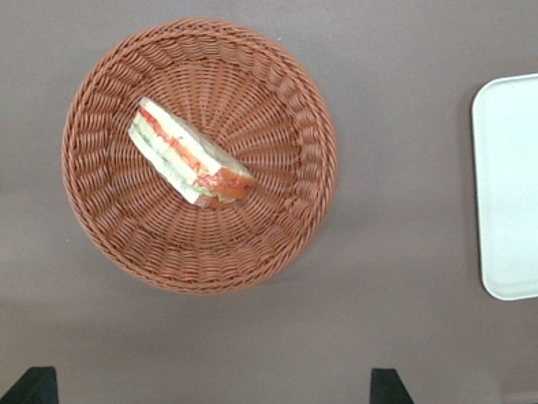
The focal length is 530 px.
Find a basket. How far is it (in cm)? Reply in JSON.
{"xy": [112, 239], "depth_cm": 59.2}
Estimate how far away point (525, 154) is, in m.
0.615
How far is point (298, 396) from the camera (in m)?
0.673
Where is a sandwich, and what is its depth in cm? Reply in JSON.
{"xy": [190, 156], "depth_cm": 50.6}
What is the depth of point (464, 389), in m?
0.672
